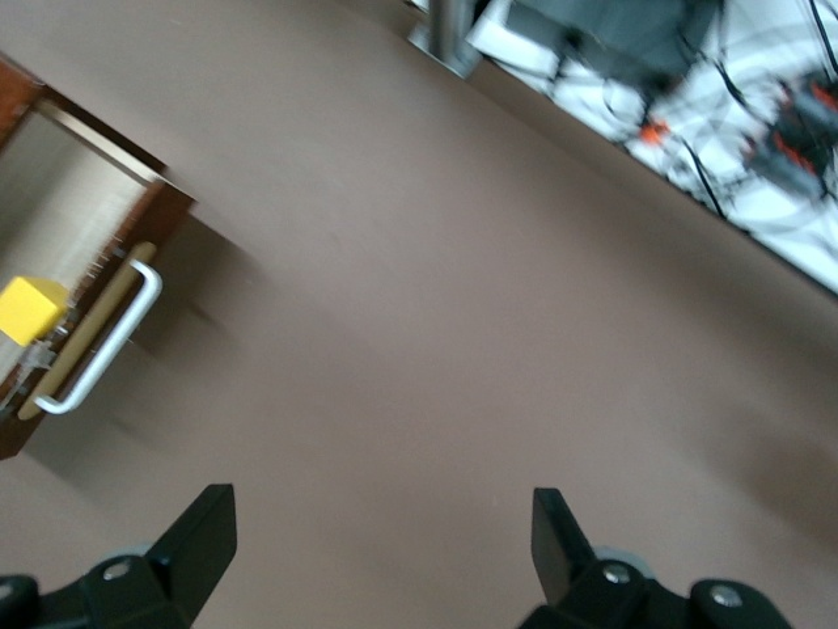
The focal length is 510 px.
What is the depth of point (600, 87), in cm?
64.0
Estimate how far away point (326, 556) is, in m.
0.615
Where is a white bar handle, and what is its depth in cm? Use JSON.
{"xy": [152, 285], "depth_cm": 48.4}
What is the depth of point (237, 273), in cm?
63.4
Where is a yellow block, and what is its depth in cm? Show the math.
Pixel: (33, 302)
Edges: (8, 335), (49, 280)
Apparent size = √((49 − 8)² + (335 − 280)²) = 69 px
True size ≈ 6.0 cm
Depth = focal length × true size / apparent size = 510 × 6.0 / 69 = 44.3 cm
